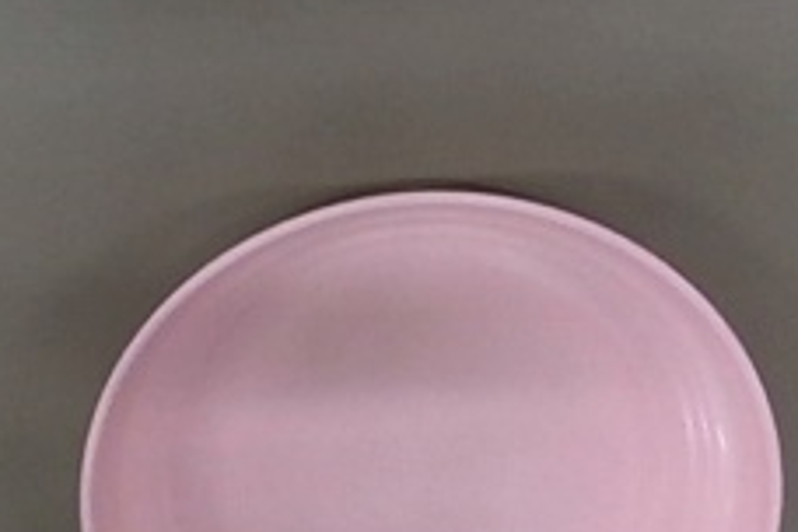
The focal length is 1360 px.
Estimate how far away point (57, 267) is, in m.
0.378
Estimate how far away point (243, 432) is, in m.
0.398
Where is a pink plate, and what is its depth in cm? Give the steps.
Location: (432, 474)
Endpoints: (82, 493), (778, 493)
Apparent span = 778 − 82 = 696 px
Real span ≈ 19.7 cm
Depth = focal length × real span ÷ apparent span = 1360 × 19.7 ÷ 696 = 38.5 cm
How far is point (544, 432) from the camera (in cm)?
39.9
